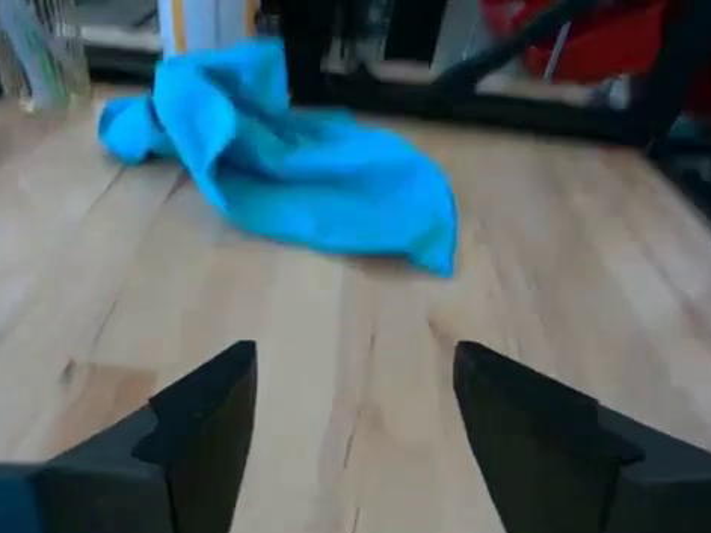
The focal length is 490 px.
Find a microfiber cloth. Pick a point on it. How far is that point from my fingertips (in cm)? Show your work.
Where the fingertips would meet: pixel (357, 362), depth ≈ 11.0 cm
Microfiber cloth: pixel (313, 178), depth ≈ 38.1 cm
Ahead = object depth - fingertip depth = 38.1 - 11.0 = 27.1 cm
Right of the fingertips ≈ -0.9 cm
Down from the fingertips ≈ -9.5 cm
Total distance = √(ahead² + right² + down²) = √(27.1² + (-0.9)² + (-9.5)²) = 28.7 cm
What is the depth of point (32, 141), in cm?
40.8
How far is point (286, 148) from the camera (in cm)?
39.5
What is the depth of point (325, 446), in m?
0.22
